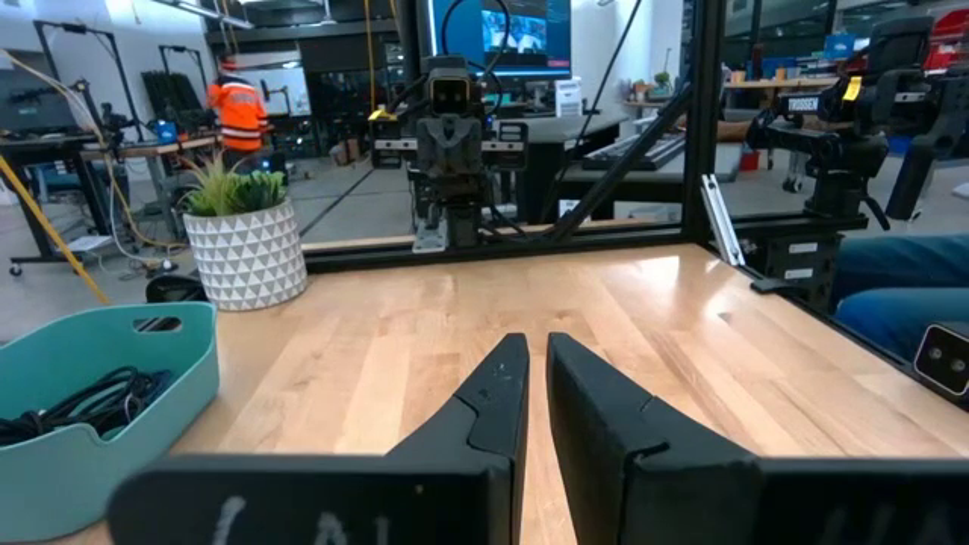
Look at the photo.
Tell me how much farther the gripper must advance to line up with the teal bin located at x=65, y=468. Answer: 12.9 centimetres.
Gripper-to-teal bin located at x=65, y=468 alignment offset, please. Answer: 25.5 centimetres to the left, 14.5 centimetres down.
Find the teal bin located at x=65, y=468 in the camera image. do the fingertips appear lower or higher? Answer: Higher.
